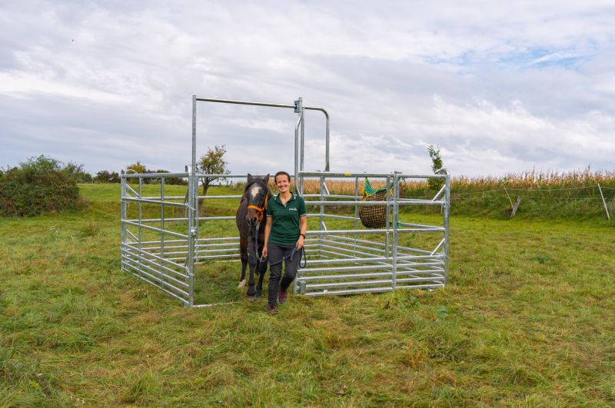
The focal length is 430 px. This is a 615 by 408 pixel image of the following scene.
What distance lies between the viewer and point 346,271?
296 inches

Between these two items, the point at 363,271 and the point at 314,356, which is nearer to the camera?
the point at 314,356

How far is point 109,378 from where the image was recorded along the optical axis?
129 inches

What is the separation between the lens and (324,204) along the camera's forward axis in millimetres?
5680

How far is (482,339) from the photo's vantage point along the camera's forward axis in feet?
13.4

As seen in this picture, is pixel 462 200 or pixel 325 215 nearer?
pixel 325 215

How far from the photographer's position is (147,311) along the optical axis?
5.06 m

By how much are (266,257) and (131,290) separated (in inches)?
85.8

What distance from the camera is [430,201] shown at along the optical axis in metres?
6.07

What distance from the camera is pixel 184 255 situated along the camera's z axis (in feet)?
28.6

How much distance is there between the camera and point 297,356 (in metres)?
3.61

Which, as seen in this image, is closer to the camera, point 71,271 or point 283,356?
point 283,356

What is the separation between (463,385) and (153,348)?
2.62 meters

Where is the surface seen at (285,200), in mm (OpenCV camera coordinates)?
(-242, -34, 4773)

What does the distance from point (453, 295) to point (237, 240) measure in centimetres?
420

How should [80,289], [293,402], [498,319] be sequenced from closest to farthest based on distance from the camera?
[293,402], [498,319], [80,289]

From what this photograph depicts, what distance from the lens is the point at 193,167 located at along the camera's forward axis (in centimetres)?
528

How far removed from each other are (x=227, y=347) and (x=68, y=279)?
12.4 ft

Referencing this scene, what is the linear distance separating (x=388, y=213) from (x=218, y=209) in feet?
41.8

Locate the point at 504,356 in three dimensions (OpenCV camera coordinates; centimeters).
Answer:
(168, 130, 367)

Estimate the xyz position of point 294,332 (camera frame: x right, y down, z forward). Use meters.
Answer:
(-0.12, 1.22, 4.09)

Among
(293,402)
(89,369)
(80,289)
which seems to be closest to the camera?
(293,402)

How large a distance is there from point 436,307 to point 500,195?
13922mm
